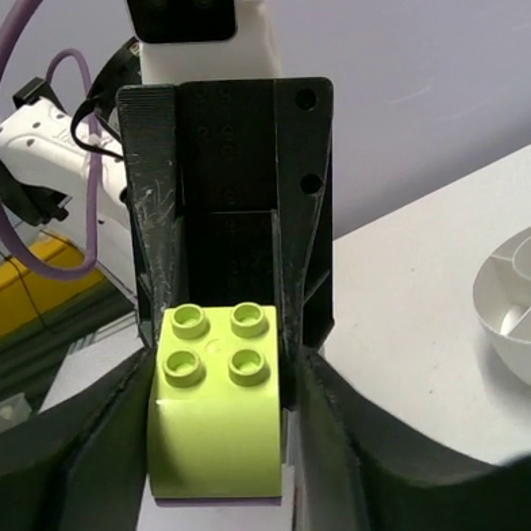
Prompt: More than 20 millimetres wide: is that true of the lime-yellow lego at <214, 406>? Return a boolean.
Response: true

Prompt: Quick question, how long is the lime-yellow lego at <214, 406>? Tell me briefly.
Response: Maybe 51 millimetres.

